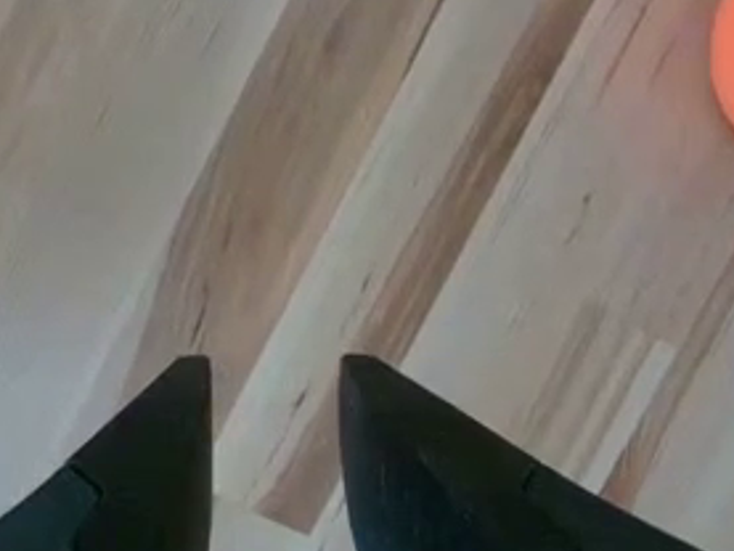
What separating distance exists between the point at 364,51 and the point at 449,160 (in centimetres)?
4.5

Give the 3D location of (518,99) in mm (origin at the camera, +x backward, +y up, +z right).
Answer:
(-290, 57, 47)

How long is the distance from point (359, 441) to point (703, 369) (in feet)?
0.84

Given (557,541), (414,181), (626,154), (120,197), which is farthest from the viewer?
(626,154)

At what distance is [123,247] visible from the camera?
259mm

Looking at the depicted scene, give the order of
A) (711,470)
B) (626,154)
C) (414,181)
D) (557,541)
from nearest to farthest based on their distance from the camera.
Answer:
1. (557,541)
2. (414,181)
3. (626,154)
4. (711,470)

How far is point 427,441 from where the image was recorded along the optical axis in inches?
3.28

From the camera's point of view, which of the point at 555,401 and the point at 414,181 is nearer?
the point at 414,181

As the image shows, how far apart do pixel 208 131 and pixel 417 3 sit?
7.7cm

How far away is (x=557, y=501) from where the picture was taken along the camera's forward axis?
0.239ft

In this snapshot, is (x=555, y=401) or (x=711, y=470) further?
(x=711, y=470)

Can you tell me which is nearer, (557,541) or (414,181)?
(557,541)

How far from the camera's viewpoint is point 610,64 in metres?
0.30

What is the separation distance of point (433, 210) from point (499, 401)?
0.231 feet

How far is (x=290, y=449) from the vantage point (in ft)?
0.94

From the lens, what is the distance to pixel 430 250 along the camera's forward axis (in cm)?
29.0

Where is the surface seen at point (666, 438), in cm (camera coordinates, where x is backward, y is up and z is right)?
(-32.7, -5.7, 10.3)

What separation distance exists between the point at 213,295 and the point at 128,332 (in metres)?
0.03

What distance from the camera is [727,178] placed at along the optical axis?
317 mm

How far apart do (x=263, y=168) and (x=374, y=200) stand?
0.04 metres

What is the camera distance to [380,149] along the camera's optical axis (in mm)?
279

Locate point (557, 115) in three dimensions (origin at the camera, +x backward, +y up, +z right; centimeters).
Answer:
(-29.5, 5.3, 6.0)

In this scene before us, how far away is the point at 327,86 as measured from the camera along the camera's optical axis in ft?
0.89
